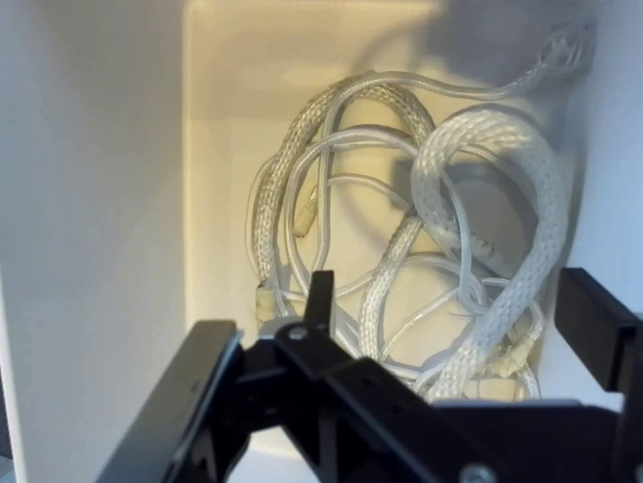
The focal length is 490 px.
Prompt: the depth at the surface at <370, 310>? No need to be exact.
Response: Around 0.35 m

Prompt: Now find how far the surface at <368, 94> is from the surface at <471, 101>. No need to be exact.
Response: Around 0.07 m

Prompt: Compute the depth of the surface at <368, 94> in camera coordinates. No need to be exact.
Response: Around 0.32 m

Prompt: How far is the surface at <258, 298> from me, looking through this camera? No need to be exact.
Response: Around 0.39 m

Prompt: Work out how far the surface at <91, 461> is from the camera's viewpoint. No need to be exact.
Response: Around 0.34 m

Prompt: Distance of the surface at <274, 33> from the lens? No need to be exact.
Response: Around 0.34 m

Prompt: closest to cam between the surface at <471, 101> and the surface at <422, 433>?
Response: The surface at <422, 433>

